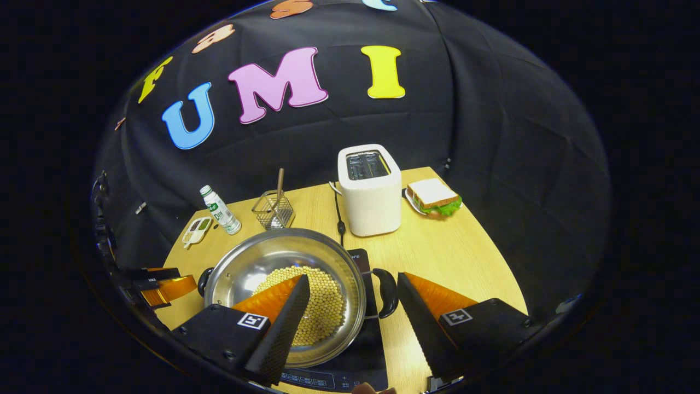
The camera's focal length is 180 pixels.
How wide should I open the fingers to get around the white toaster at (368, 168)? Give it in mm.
113 mm
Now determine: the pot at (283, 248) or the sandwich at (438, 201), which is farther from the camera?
the sandwich
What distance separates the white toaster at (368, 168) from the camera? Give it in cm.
37.9 cm
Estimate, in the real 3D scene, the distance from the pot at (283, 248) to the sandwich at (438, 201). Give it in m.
0.364 m
